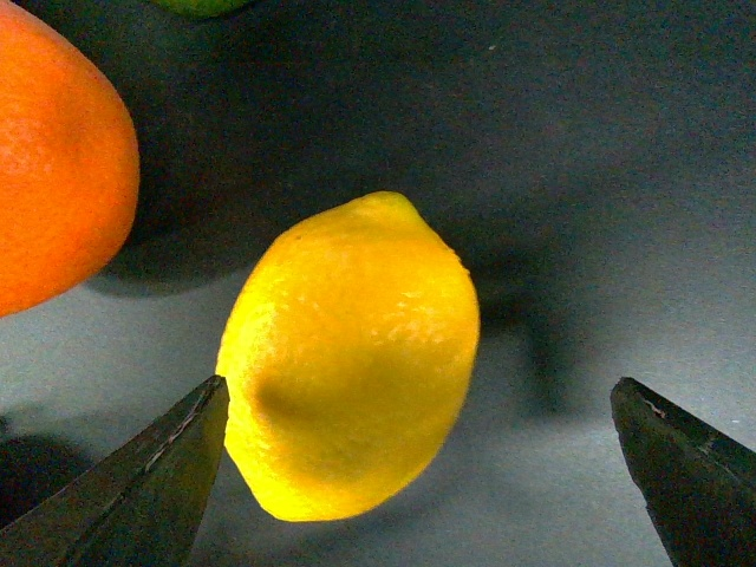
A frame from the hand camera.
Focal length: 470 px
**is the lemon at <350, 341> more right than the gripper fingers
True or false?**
False

